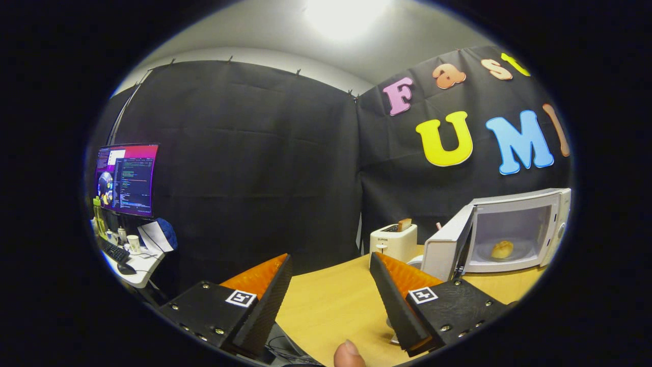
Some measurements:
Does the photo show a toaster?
yes
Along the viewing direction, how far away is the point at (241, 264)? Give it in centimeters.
63.9
